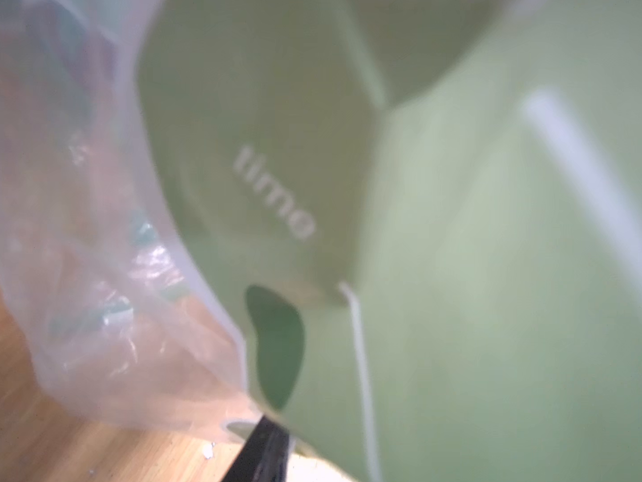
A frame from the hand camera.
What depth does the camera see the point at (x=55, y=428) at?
approx. 14.8 centimetres
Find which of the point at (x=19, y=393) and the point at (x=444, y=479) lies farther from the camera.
the point at (x=19, y=393)
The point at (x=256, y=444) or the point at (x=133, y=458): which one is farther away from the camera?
the point at (x=133, y=458)
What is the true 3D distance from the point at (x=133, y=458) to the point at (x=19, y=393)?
approx. 5.8 centimetres
